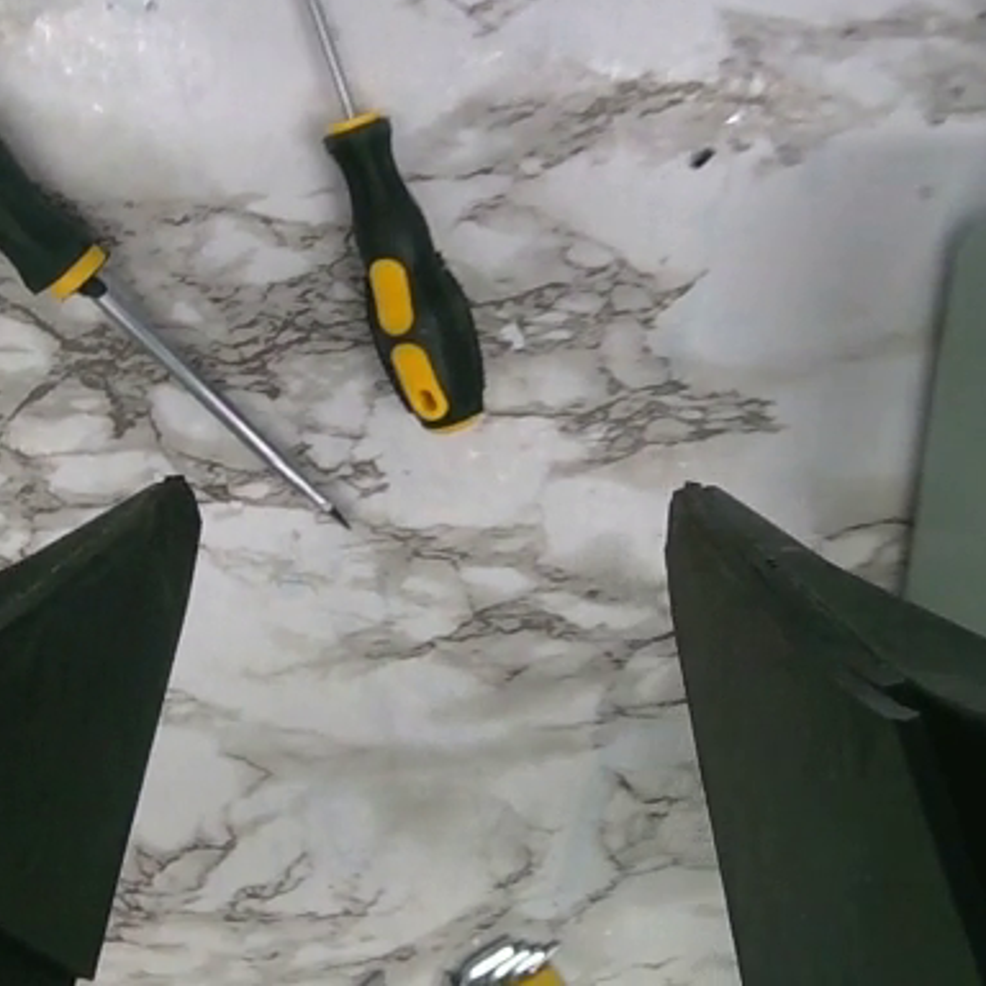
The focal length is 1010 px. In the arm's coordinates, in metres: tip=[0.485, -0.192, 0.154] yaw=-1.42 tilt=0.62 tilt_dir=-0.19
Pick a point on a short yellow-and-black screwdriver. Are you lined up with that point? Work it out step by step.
Short yellow-and-black screwdriver: at (409, 304)
Where the gripper would land if lowered straight down: (343, 311)
Gap right in the picture: about 0.015 m
Gap up in the picture: about 0.006 m
Picture right, in the arm's axes = (cos(yaw), sin(yaw)) = (cos(-1.42), sin(-1.42)) = (0.150, -0.989)
Picture up, in the arm's axes = (-sin(yaw), cos(yaw)) = (0.989, 0.150)
Move = gap right * picture right + gap up * picture up = 0.015 * (0.150, -0.989) + 0.006 * (0.989, 0.150) = (0.008, -0.014) m
New position = tip + move = (0.485, -0.192) + (0.008, -0.014) = (0.493, -0.206) m
Distance to move = sqrt(0.008^2 + (-0.014)^2) = 0.016 m
Lined up (within 0.02 m)? 0.016 < 0.02, so yes
